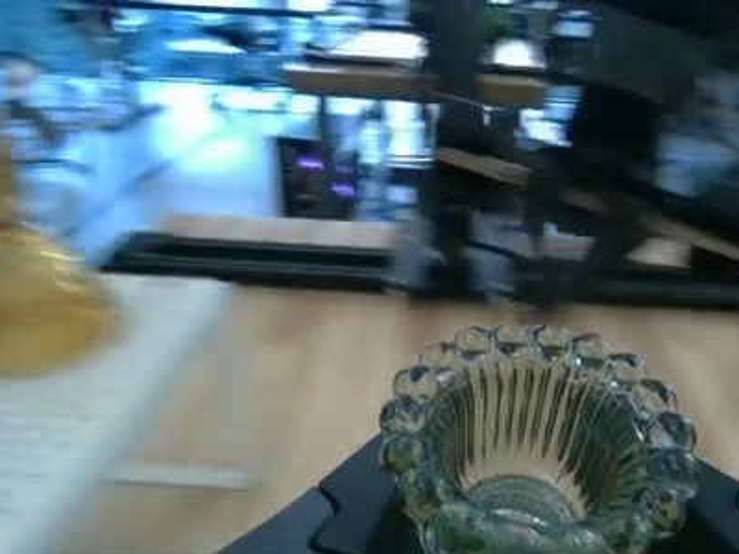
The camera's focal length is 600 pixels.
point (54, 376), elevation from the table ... 16.5cm.
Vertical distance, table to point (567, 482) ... 26.4cm.
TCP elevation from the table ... 25.9cm.
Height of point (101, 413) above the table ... 16.4cm.
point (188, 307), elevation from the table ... 16.4cm.
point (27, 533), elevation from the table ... 16.4cm.
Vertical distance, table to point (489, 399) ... 27.7cm.
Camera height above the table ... 33.5cm.
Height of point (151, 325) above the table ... 16.4cm.
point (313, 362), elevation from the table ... 0.0cm.
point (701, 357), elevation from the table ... 0.0cm.
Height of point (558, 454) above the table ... 26.8cm.
